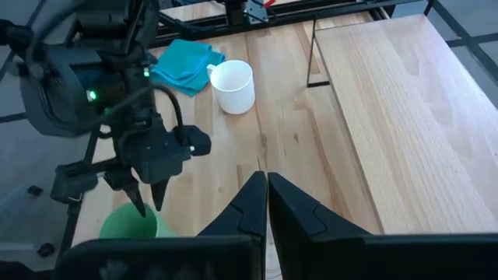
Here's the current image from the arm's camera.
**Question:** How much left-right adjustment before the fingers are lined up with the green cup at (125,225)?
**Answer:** 19.7 centimetres left.

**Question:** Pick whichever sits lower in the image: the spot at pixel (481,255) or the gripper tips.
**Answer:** The spot at pixel (481,255).

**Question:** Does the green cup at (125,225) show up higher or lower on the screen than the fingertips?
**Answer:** Lower.

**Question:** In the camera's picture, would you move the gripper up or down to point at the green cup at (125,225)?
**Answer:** Down.

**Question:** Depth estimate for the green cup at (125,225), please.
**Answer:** About 38.5 centimetres.

